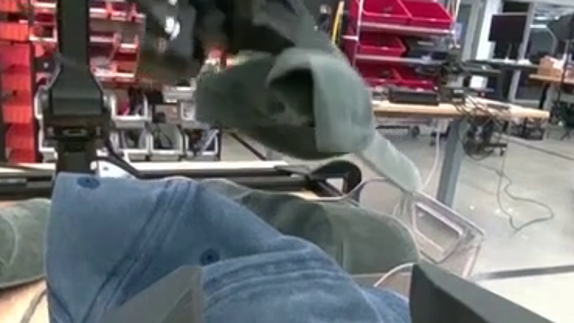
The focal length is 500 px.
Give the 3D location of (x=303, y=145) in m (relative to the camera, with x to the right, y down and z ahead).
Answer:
(0.010, -0.011, 0.344)

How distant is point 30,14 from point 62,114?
2549mm

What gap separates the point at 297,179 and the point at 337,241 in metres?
0.379

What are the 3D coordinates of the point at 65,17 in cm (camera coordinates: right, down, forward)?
(-27.4, -17.7, 61.5)

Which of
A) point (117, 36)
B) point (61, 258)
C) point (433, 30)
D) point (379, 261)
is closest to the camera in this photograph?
point (61, 258)

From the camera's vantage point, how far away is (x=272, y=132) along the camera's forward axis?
13.82 inches

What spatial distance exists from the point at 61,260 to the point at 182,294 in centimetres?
15.7

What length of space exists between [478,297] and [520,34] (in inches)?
222.72

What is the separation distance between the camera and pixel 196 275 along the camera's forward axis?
0.315ft

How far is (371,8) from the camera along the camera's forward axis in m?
4.396

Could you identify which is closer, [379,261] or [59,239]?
[59,239]

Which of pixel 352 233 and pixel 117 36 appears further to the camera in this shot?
pixel 117 36

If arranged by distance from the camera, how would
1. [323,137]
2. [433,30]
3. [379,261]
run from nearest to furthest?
[323,137], [379,261], [433,30]

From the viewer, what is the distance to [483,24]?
18.310 feet

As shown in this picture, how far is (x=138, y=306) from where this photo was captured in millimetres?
80

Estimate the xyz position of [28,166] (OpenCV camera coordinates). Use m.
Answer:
(-0.394, 0.008, 0.741)

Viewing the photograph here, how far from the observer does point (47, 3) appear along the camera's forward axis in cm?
272.6

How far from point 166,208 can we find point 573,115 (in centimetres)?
634.0

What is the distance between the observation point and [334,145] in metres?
0.331

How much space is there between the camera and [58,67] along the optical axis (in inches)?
24.75

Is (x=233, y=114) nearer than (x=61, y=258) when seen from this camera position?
No

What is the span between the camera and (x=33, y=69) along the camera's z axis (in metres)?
2.843

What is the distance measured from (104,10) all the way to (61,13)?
198.1 cm
